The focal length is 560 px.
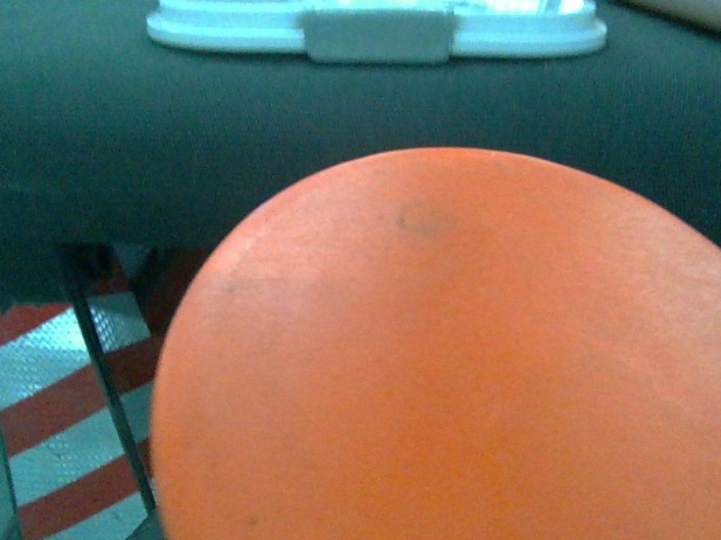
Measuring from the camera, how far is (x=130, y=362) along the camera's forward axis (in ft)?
2.187

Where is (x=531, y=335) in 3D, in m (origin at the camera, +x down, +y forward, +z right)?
(0.008, 0.063, 0.019)

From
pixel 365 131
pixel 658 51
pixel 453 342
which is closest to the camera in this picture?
pixel 453 342

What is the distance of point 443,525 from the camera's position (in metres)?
0.051

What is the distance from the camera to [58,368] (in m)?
0.602

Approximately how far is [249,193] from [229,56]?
72 millimetres

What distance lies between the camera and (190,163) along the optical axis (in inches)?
8.16

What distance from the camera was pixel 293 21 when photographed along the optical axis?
0.226 metres

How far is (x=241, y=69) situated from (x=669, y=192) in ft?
0.575

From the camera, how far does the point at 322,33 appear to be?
22.1 cm

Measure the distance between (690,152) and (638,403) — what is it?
0.181 meters

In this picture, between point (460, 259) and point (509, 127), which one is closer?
point (460, 259)

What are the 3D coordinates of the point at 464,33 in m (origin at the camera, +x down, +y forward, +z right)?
(-0.096, 0.224, 0.042)

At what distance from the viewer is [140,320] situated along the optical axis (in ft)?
2.293

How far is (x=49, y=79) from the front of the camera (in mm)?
232

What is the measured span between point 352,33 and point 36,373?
0.563 meters

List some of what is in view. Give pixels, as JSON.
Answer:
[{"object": "white lid", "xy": [374, 15]}]

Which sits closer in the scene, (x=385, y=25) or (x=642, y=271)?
(x=642, y=271)
